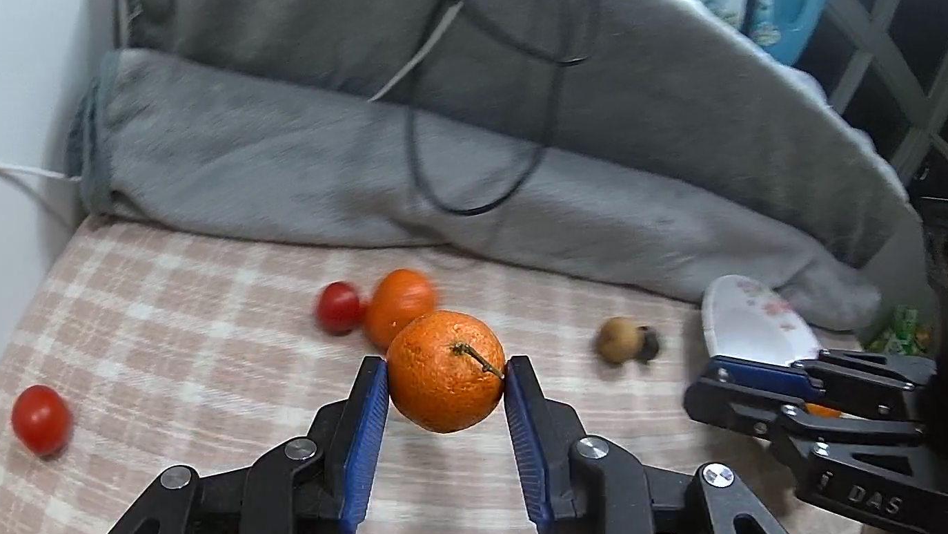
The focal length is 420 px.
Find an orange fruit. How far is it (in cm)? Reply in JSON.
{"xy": [441, 387], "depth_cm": 11.0}
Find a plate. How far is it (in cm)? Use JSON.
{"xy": [748, 322], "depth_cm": 29.5}
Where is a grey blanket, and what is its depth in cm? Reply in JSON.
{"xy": [184, 144], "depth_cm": 21.1}
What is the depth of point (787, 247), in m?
0.313
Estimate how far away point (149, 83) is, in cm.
19.4
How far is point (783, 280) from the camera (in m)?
0.319
